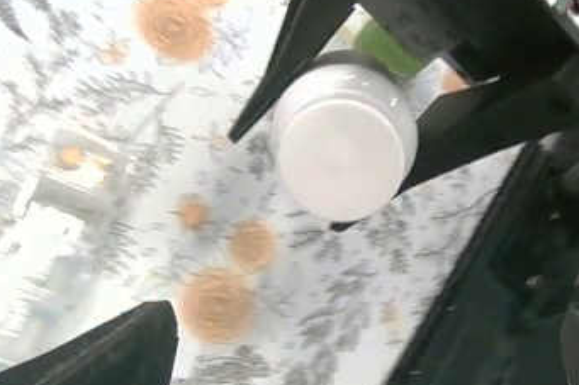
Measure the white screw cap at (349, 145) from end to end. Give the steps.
Real span ≈ 5.1 cm
Edge pixels: (296, 80), (391, 198)
Span in the image = √((391 − 296)² + (198 − 80)²) = 151 px
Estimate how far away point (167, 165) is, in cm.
37.2
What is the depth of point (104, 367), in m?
0.112
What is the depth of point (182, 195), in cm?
37.2
